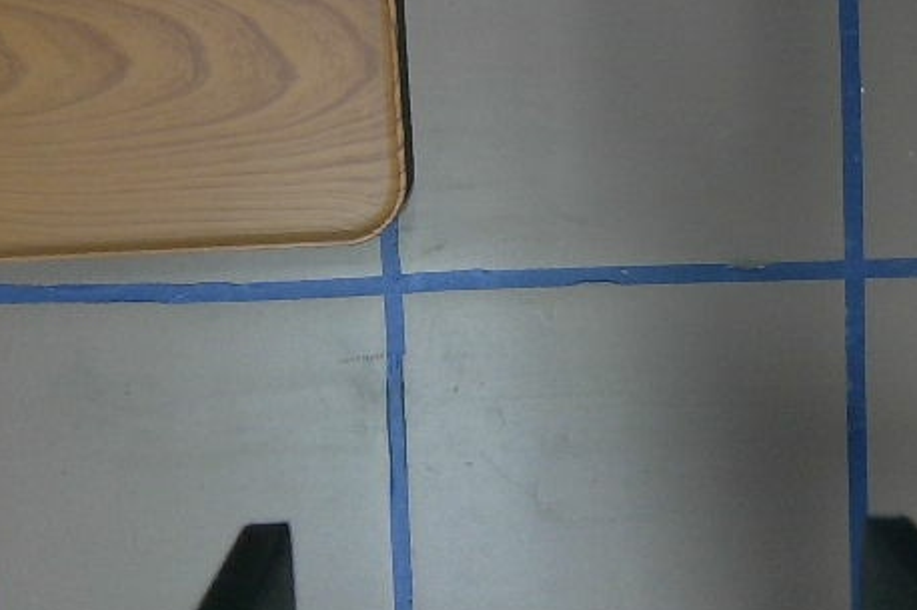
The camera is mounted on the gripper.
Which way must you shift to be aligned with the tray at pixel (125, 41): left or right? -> left
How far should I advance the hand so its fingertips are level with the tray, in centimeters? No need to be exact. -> approximately 35 centimetres
